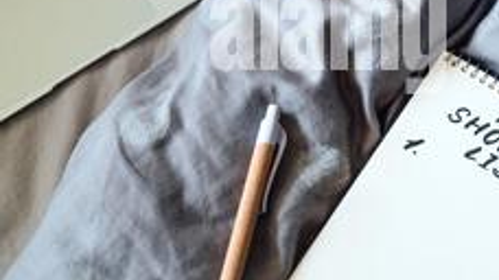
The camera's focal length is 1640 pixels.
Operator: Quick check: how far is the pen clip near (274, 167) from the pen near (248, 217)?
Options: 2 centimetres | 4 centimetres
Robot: 4 centimetres
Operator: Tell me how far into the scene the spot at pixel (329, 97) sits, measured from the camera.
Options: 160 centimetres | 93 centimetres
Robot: 93 centimetres
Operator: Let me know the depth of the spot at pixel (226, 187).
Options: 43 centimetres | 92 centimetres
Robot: 92 centimetres
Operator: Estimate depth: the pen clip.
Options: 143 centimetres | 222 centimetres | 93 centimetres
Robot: 93 centimetres
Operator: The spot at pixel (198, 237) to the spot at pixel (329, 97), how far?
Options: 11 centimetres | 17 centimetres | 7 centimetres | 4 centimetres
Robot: 11 centimetres
